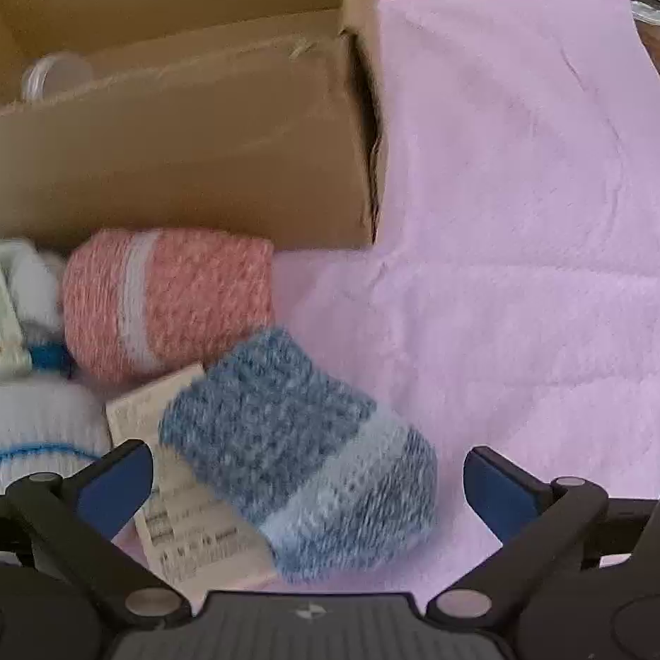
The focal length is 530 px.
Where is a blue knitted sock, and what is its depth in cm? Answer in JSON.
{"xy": [300, 452], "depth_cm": 13.5}
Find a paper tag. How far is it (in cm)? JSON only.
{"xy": [180, 501], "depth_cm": 15.8}
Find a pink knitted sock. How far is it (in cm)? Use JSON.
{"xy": [165, 296], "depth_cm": 18.3}
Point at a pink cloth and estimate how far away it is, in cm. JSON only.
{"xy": [540, 240], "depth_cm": 20.5}
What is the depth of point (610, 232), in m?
0.20
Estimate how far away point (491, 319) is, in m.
0.19
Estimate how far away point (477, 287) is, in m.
0.20
